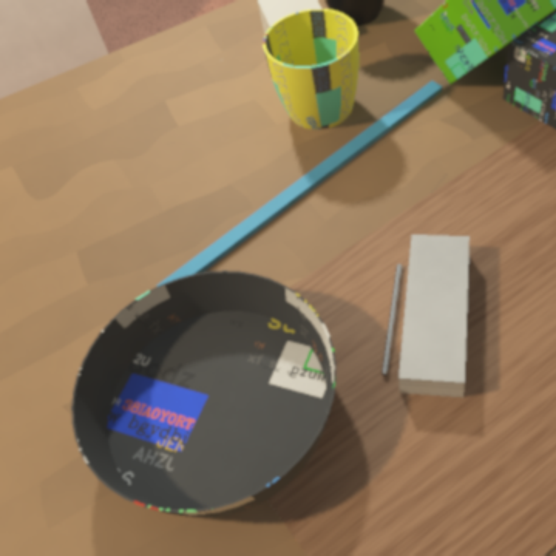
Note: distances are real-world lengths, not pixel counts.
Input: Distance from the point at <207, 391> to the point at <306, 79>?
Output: 0.223 m
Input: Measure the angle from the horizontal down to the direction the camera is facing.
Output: 53°
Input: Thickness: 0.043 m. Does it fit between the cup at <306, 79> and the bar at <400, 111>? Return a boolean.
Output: false
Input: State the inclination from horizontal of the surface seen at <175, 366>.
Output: 0°
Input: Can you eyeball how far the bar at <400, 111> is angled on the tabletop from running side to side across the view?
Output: 40°
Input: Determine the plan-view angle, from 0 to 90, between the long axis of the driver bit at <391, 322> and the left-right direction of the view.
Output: 78°
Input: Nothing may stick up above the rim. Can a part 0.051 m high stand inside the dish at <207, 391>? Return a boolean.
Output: false
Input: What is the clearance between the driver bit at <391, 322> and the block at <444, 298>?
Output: 0.005 m
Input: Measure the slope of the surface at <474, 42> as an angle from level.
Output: 90°
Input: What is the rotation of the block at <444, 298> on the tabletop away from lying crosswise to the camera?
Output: 80°
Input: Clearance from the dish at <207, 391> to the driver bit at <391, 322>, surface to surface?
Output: 0.030 m
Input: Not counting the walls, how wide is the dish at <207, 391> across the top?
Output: 0.141 m
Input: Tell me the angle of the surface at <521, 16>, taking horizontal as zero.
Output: 39°
